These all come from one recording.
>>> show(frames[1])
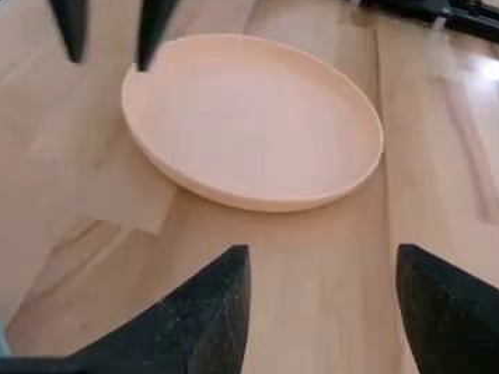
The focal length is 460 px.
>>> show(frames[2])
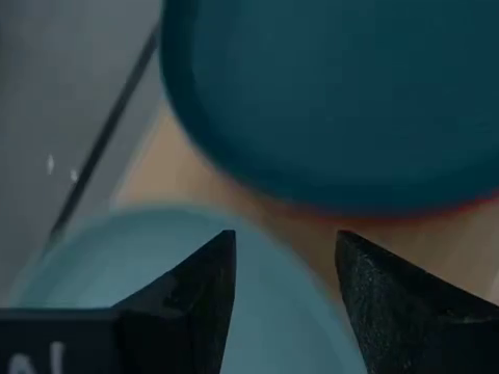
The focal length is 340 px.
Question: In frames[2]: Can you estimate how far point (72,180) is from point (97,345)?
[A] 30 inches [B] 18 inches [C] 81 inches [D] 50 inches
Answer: [D] 50 inches

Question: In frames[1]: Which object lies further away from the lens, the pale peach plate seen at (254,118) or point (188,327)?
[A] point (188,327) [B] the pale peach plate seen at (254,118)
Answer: [B] the pale peach plate seen at (254,118)

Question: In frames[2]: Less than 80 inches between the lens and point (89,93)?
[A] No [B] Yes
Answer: [B] Yes

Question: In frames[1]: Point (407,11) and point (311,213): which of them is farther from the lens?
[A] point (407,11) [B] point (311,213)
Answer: [A] point (407,11)

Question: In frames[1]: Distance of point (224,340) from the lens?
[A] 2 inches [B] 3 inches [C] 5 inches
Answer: [B] 3 inches

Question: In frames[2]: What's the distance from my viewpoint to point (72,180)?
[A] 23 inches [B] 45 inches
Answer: [B] 45 inches

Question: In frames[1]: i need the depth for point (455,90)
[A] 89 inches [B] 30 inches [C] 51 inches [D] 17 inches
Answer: [D] 17 inches

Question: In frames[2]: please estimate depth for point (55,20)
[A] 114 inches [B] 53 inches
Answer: [B] 53 inches

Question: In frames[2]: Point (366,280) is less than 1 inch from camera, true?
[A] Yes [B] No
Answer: [B] No

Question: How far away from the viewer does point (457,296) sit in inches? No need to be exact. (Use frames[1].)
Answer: 3 inches

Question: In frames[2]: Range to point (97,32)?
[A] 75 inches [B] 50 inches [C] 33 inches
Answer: [B] 50 inches

